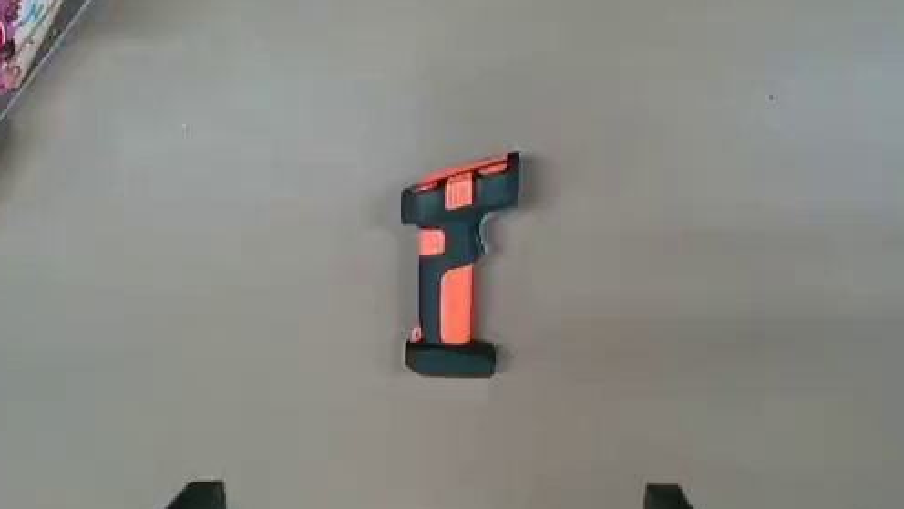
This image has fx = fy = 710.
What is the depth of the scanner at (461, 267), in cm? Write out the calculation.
Actual span ≈ 17.7 cm
Opposite edges: (461, 166), (461, 376)
Span in pixels = 376 − 166 = 210 px
Depth = focal length × actual span ÷ span in pixels = 710 × 17.7 ÷ 210 = 59.8 cm
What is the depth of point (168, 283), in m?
0.64
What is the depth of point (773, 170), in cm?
60.8
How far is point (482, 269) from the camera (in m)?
0.63
